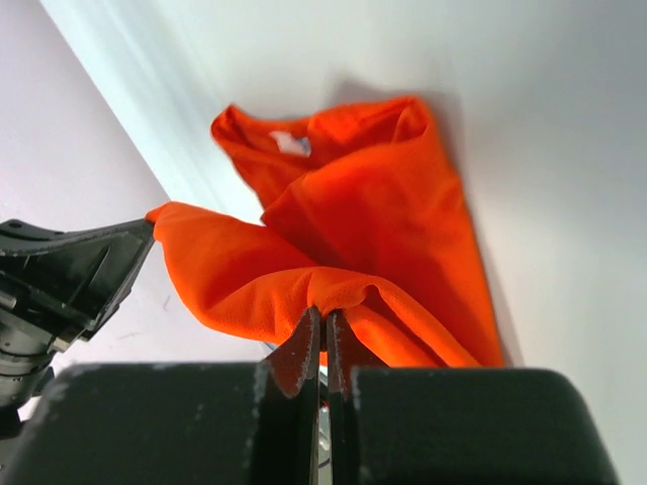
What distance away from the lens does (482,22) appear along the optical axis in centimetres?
13.3

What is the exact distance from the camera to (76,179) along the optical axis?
0.673m

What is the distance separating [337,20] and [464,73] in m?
0.068

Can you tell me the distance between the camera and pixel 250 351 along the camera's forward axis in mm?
952

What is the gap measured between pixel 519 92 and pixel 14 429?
424 millimetres

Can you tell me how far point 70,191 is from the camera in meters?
0.671

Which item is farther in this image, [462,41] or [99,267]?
[99,267]

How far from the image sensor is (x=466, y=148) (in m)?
0.169

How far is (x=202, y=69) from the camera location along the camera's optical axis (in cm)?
30.2

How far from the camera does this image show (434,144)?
0.555 ft

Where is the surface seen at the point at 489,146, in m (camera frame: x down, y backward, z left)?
(-0.044, -0.161, -0.066)

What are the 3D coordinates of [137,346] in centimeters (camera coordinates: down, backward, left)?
(19.4, -80.3, 40.0)

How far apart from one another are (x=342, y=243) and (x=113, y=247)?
18.5 cm

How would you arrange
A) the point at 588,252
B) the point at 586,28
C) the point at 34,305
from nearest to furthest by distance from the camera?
the point at 586,28, the point at 588,252, the point at 34,305

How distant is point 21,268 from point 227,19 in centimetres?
22.4

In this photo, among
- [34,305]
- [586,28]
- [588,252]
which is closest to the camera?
[586,28]

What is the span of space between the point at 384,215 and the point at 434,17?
0.299ft

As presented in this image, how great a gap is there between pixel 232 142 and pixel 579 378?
271 mm

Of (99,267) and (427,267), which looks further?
(99,267)

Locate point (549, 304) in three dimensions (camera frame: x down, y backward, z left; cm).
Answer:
(2.6, -19.1, -10.8)

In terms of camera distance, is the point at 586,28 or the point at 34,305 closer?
the point at 586,28

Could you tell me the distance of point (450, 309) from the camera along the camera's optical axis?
8.18 inches

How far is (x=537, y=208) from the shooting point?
16.4 centimetres
